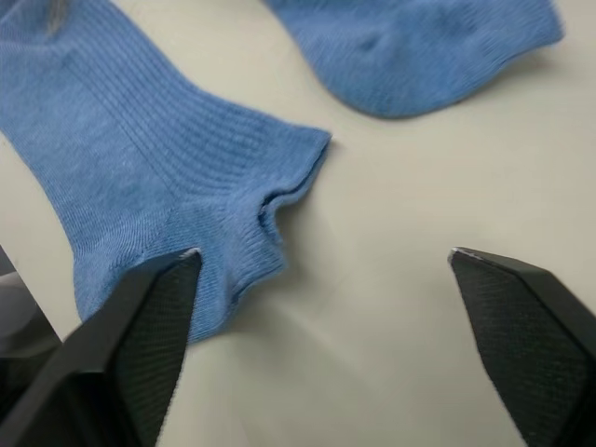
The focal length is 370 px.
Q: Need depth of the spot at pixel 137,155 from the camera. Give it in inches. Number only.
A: 5.6
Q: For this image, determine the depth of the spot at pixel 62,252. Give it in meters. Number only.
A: 0.138
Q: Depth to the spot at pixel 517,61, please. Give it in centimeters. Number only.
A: 12.3
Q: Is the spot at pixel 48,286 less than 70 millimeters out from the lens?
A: No
